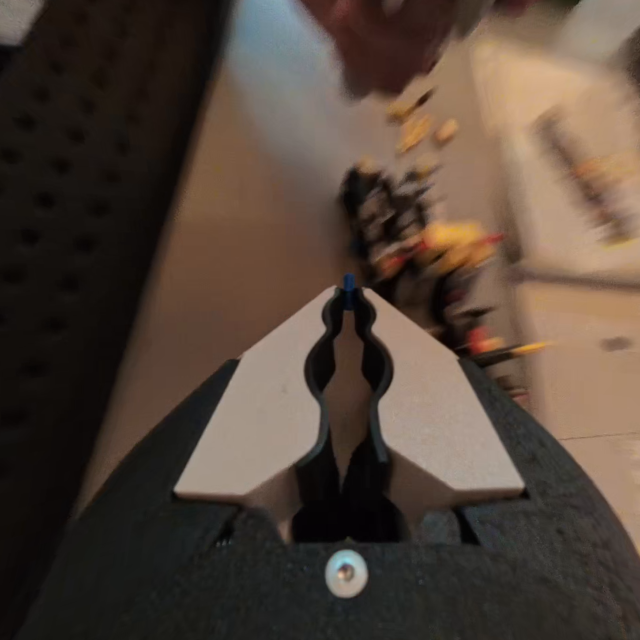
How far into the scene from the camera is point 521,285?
27.3 centimetres

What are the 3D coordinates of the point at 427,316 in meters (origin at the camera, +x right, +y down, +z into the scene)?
(0.073, -0.002, 0.231)

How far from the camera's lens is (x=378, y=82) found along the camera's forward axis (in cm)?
19.7

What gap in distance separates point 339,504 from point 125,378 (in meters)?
0.138

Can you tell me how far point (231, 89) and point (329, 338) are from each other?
0.833 feet

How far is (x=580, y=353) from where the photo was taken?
26.6 cm

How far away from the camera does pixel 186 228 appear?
23.6 cm

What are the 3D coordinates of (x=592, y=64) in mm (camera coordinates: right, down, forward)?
(317, -297, 391)

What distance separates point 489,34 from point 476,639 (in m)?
0.494

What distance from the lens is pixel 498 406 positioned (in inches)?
3.03

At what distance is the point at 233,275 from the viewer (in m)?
0.232

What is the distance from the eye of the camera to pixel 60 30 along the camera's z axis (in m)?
0.236

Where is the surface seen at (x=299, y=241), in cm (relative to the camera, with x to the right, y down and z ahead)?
(-1.2, -5.4, 24.9)

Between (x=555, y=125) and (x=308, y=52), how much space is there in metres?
0.250

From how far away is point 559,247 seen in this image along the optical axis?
27.5 cm

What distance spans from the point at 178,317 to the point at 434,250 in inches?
6.05

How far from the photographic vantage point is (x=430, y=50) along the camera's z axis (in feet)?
0.568
